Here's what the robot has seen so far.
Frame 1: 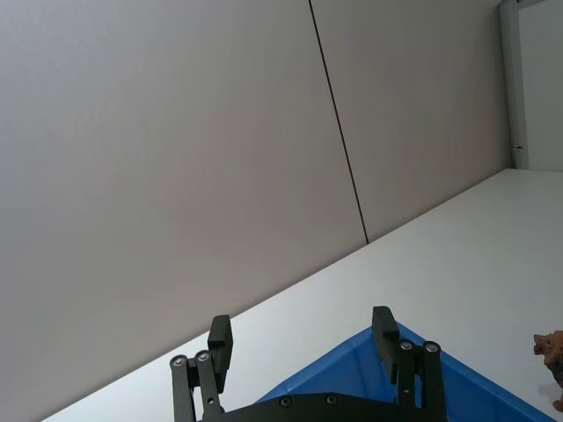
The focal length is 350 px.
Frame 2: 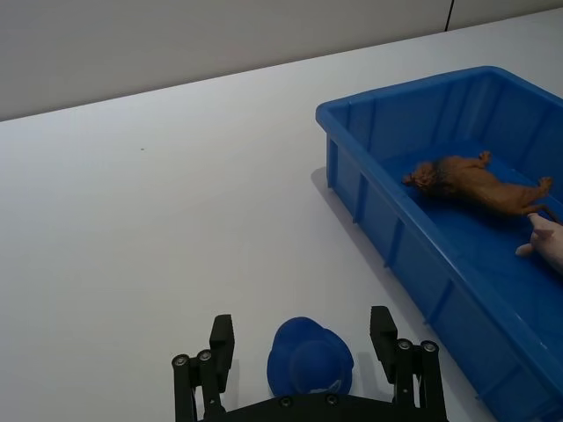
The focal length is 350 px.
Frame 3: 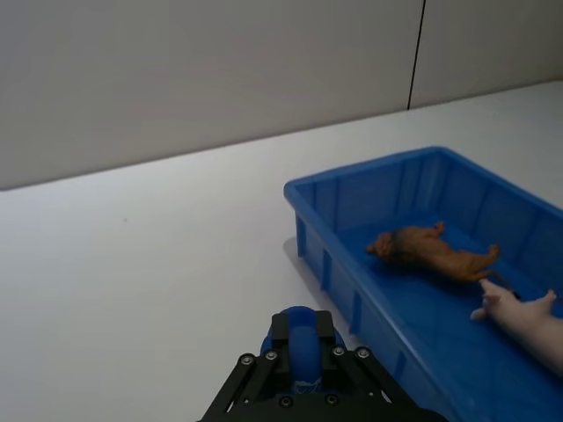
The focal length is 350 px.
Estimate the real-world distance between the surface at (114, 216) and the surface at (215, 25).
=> 260 mm
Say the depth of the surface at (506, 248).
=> 294 mm
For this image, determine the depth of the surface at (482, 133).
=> 548 mm
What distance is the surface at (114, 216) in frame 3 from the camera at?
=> 377 mm
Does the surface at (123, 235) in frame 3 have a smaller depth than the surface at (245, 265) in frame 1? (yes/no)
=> Yes
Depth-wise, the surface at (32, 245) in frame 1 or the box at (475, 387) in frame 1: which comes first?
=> The box at (475, 387) in frame 1
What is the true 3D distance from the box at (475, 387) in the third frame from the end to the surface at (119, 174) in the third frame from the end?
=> 432 mm
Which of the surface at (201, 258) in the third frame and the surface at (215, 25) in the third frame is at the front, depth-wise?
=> The surface at (201, 258) in the third frame
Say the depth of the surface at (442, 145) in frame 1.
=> 697 mm
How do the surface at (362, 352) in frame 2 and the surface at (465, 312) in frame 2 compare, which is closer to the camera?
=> The surface at (465, 312) in frame 2
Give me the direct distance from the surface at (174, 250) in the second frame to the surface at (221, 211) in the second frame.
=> 51 mm
